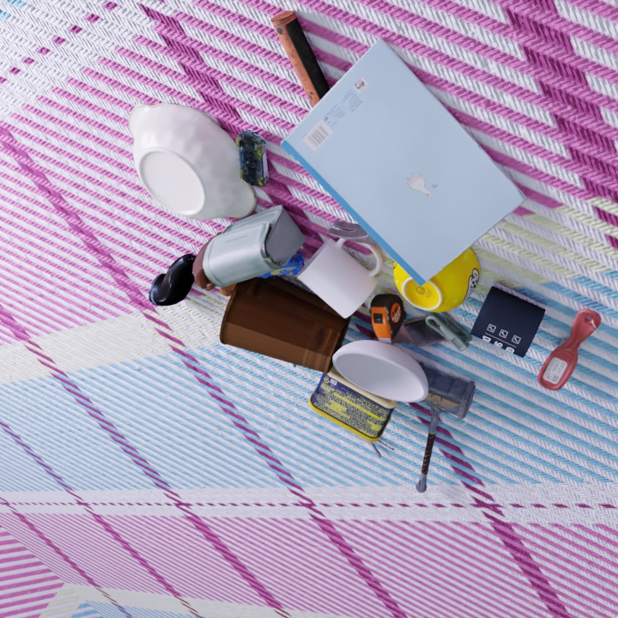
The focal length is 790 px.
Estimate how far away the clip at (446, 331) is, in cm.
113.4
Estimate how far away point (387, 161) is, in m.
0.944
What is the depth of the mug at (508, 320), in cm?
106.3
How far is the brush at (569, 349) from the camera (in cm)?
105.9
